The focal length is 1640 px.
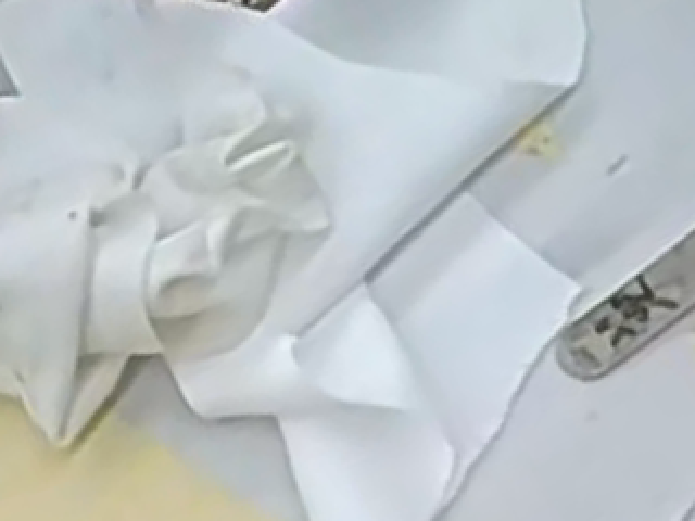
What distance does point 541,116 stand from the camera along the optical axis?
0.28 m

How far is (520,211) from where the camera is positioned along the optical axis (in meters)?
0.27

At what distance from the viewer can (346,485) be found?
24.7 centimetres

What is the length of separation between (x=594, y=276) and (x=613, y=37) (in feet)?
0.16

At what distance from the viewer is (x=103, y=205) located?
248mm

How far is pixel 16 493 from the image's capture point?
0.842 feet

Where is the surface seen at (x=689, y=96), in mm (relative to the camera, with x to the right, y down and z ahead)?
(59, -28, 282)

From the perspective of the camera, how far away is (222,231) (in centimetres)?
24.8

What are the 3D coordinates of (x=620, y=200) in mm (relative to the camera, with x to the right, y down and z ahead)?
(45, -10, 274)

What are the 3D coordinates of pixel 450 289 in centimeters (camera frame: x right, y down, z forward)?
(1.7, 0.5, 26.8)

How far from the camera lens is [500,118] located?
0.896 feet

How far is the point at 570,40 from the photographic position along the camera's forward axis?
287 mm

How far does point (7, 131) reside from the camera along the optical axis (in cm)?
27.3
